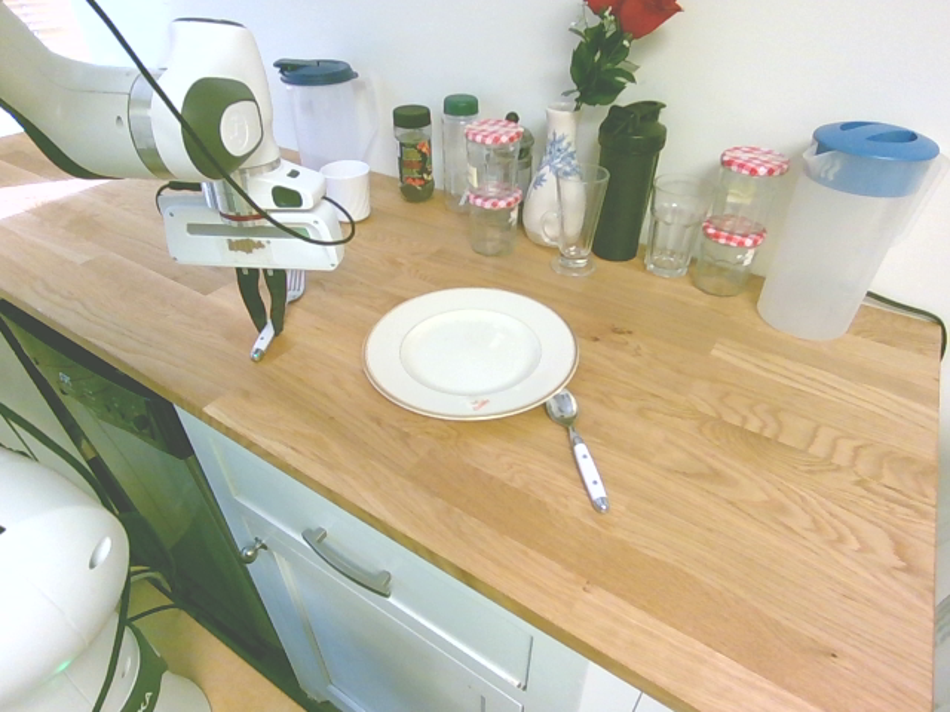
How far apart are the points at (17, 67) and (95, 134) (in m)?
0.07
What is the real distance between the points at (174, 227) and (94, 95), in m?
0.19
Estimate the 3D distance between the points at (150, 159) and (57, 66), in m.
0.10
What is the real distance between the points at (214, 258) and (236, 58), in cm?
22.7
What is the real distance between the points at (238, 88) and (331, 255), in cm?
19.5
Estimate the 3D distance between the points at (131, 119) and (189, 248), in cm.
20.9
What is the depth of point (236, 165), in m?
0.54
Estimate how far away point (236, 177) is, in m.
0.60
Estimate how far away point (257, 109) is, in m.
0.55
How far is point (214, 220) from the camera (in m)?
0.65
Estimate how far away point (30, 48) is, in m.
0.45
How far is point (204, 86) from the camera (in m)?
0.49
